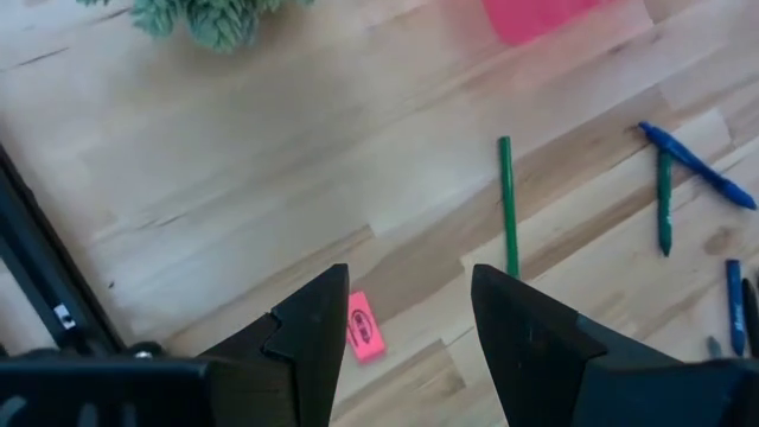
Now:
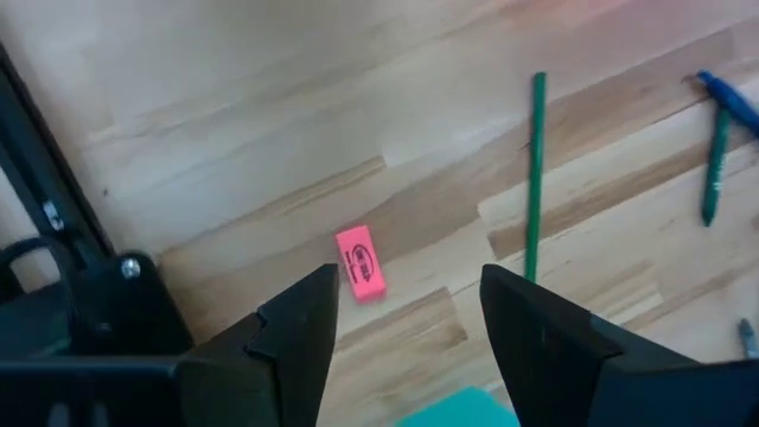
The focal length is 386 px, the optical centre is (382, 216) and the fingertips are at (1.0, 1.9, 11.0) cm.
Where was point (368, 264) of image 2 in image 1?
[366, 327]
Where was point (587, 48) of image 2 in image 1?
[541, 110]
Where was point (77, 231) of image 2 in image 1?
[88, 329]
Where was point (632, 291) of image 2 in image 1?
[610, 321]
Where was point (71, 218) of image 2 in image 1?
[82, 316]
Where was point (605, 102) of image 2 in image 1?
[562, 156]
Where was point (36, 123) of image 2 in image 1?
[42, 227]
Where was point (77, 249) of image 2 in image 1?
[89, 347]
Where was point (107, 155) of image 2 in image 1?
[111, 250]
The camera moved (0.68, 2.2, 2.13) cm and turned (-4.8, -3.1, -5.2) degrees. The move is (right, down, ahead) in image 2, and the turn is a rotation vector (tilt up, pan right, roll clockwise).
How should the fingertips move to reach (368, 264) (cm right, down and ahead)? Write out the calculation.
Same point in image 1: (366, 327)
Lens distortion: small
With the camera's turn undone = (366, 327) rotated by (4.8, 3.1, 5.2) degrees = (379, 292)
Shift in y = 292 − 264 = 28 px
Pixels from centre = 292 − 216 = 76 px
Depth = (focal length × move down − pixels from centre × move ahead) ÷ shift = (386 × 2.2 − 76 × 2.13) ÷ 28 = (849.2 − 161.88) ÷ 28 = 687.32 ÷ 28 = 24.5 cm
Right of the camera = (x − centre x) × depth ÷ focal length = (368 − 382) × 24.5 ÷ 386 = -0.9 cm
Down from the camera = (y − centre y) × depth ÷ focal length = (264 − 216) × 24.5 ÷ 386 = 3.0 cm
From the fingertips = (right, down, depth) − fingertips = (-0.9, 3.0, 24.5) − (1.0, 1.9, 11.0) = (-1.9, 1.1, 13.5) cm
Between the fingers? no
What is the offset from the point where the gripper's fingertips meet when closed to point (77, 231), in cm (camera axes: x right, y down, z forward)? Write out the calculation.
Same point in image 1: (88, 329)
Lens distortion: small
With the camera's turn undone = (88, 329) rotated by (4.8, 3.1, 5.2) degrees = (117, 267)
Shift in x = 117 − 77 = 40 px
Pixels from centre = 117 − 382 = -265 px
Depth = (focal length × move right − pixels from centre × move ahead) ÷ shift = (386 × 0.68 − (-265) × 2.13) ÷ 40 = (262.48 − (-564.45)) ÷ 40 = 826.93 ÷ 40 = 20.7 cm
Right of the camera ≈ -16.6 cm
Down from the camera ≈ 0.8 cm
From the fingertips = (right, down, depth) − fingertips = (-16.6, 0.8, 20.7) − (1.0, 1.9, 11.0) = (-17.6, -1.1, 9.7) cm
Between the fingers? no
